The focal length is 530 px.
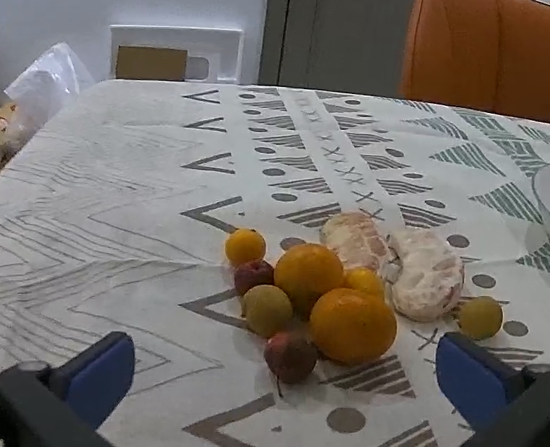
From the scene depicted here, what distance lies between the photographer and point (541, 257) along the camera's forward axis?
0.359m

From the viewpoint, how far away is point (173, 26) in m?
1.670

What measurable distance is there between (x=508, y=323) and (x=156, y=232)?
0.750ft

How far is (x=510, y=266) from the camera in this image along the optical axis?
348 millimetres

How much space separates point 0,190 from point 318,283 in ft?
0.820

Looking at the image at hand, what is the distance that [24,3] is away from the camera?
1.562 m

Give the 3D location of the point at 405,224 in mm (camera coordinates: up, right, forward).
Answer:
(-1, 96, 377)

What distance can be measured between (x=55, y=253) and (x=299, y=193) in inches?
7.14

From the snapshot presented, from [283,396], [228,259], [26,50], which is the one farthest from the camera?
[26,50]

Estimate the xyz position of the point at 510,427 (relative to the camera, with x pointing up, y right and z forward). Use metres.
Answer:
(-0.033, 0.037, 0.073)

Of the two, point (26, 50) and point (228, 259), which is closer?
point (228, 259)

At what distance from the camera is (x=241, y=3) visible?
1.652 metres

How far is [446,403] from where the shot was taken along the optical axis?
0.783ft

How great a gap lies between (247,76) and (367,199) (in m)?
1.490

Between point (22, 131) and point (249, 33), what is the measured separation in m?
0.841

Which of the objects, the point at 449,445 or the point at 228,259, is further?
the point at 228,259

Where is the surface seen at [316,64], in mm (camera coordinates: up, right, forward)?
(560, 144, 1778)

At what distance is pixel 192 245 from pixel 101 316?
81mm

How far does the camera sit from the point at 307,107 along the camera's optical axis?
562 millimetres

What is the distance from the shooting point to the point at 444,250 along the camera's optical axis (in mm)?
326

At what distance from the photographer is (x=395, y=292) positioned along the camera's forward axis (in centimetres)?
30.3

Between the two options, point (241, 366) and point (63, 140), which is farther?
point (63, 140)

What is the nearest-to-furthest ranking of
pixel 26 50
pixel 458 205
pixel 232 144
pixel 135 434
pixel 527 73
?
pixel 135 434 → pixel 458 205 → pixel 232 144 → pixel 527 73 → pixel 26 50
